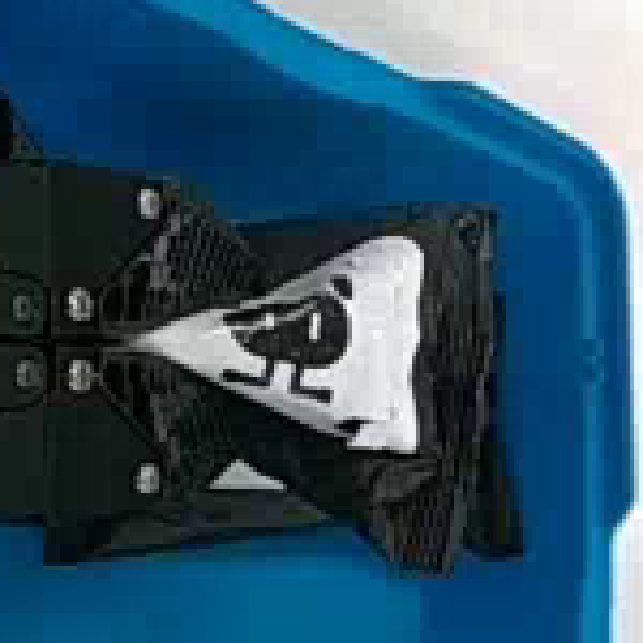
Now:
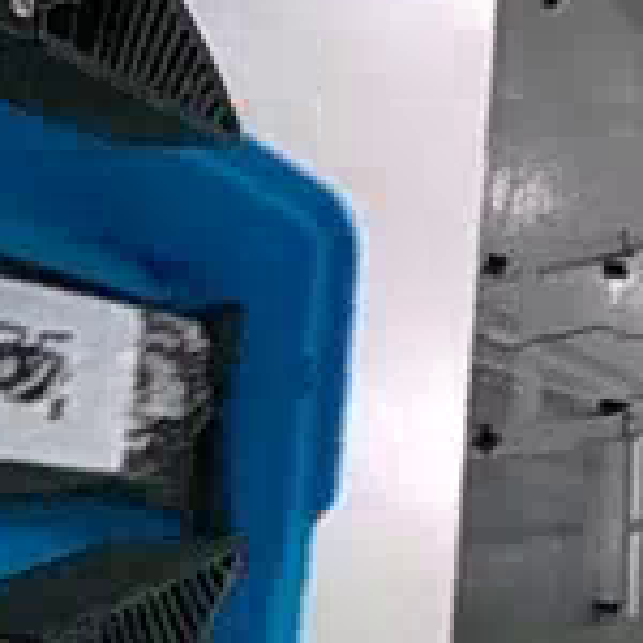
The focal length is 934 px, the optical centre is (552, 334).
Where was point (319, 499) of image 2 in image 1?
[616, 502]
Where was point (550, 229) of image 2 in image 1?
out of view
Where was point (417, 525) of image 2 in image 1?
out of view
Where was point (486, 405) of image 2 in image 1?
out of view
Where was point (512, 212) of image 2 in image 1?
out of view
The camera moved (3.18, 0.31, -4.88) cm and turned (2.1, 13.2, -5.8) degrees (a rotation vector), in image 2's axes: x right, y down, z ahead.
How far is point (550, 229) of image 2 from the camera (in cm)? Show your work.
Match in image 1: out of view, so can't triangulate
Depth by eye ≈ 228.3 cm
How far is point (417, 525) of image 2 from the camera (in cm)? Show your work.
Match in image 1: out of view, so can't triangulate
Depth by eye ≈ 50.2 cm
